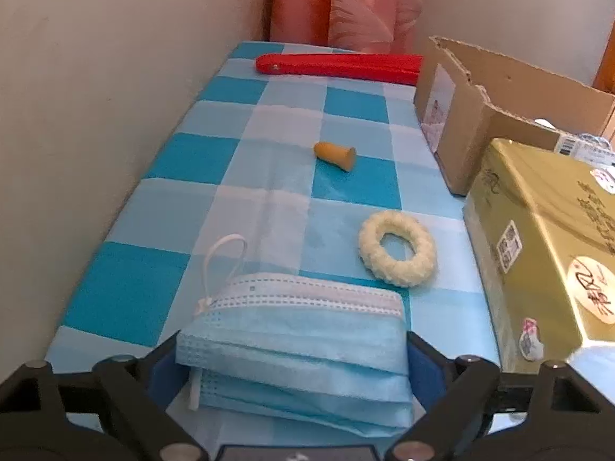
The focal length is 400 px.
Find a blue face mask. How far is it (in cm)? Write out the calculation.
Location: (279, 346)
Endpoints: (179, 332), (407, 368)
Size in pixels = sqrt((407 - 179)^2 + (368 - 332)^2) = 231 px
True size ≈ 7.3 cm
Depth = focal length * true size / size in pixels = 400 * 7.3 / 231 = 12.6 cm
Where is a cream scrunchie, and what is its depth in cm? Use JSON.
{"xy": [406, 274], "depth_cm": 18.1}
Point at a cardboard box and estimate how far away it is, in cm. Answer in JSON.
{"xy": [474, 96], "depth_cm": 20.8}
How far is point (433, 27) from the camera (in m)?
0.943
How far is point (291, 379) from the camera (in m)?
0.117
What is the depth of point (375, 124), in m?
0.300
